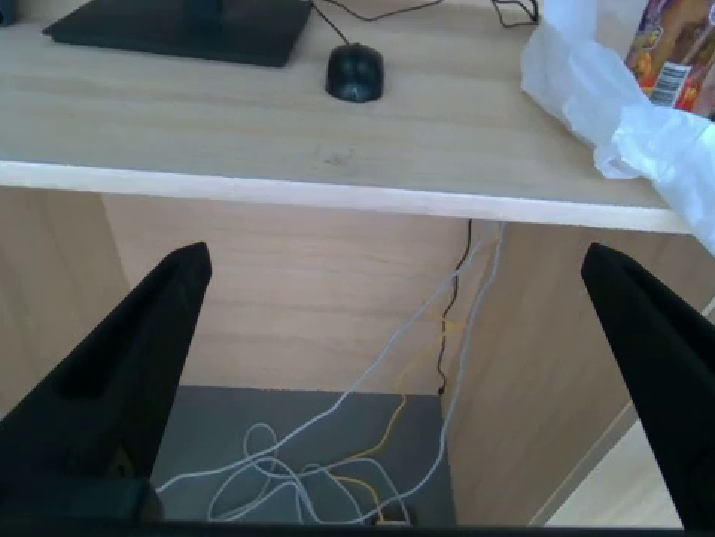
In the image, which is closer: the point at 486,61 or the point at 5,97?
the point at 5,97

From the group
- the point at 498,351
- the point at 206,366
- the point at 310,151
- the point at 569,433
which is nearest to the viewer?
the point at 310,151

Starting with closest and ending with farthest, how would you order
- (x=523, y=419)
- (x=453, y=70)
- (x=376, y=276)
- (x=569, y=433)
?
(x=453, y=70)
(x=569, y=433)
(x=523, y=419)
(x=376, y=276)

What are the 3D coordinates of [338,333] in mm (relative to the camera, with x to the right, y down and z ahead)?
(-36, 146, 1083)

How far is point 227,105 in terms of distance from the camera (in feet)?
1.269

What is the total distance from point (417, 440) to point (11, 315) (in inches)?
33.64

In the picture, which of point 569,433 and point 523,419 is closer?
point 569,433

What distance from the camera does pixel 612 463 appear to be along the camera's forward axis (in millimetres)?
571

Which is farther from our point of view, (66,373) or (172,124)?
(172,124)

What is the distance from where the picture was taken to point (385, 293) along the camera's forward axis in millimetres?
1003

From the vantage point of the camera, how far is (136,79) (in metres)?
0.407

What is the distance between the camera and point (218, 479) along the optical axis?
41.74 inches

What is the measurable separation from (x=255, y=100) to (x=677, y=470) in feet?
1.235

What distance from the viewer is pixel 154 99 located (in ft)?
1.261

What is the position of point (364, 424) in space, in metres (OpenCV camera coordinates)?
(0.021, 0.376, 1.171)

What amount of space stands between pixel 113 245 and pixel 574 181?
81.3 cm

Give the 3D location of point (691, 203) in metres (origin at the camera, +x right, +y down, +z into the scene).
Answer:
(0.209, -0.040, 0.302)

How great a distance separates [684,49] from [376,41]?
29.4 centimetres

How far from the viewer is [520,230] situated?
79.4 cm

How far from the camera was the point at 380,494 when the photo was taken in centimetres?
106.4

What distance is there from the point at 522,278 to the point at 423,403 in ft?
1.811

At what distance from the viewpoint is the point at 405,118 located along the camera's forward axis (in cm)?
39.5

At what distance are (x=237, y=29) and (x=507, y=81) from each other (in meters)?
0.267
